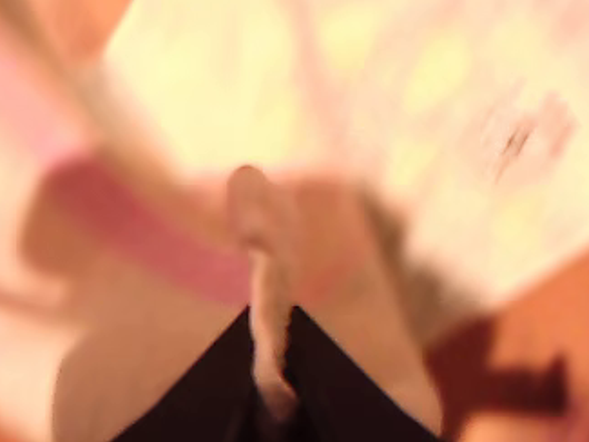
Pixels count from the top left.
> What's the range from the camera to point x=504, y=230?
32.5 centimetres.
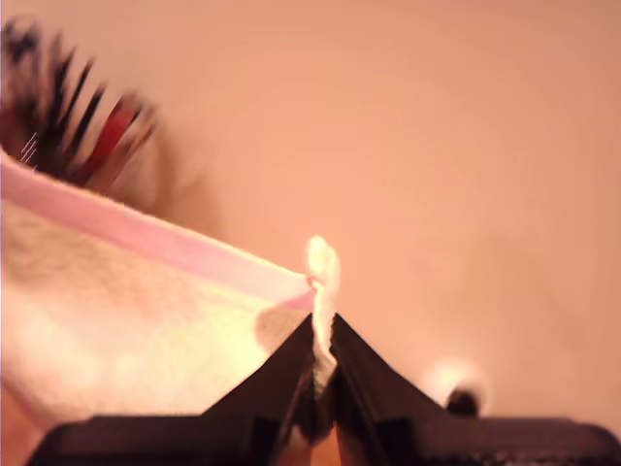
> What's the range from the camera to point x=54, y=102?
65.0 centimetres.
